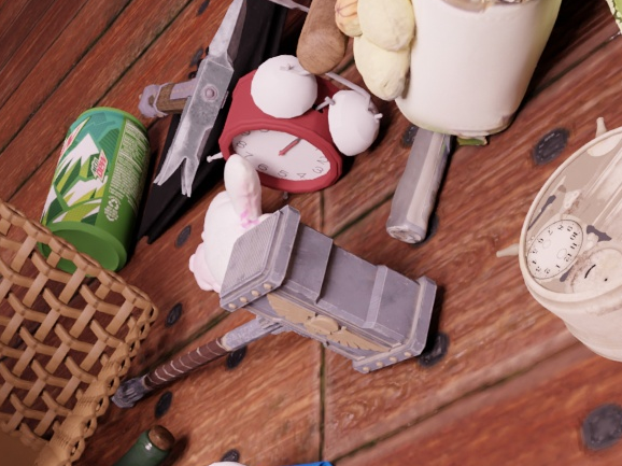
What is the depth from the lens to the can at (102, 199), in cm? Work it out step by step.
Edge pixels: (118, 109), (82, 253)
True size across the view: about 13.7 cm
Size in pixels = sqrt((118 - 82)^2 + (253 - 109)^2) = 148 px
Focal length: about 990 px
Depth = focal length * true size / size in pixels = 990 * 13.7 / 148 = 91.6 cm
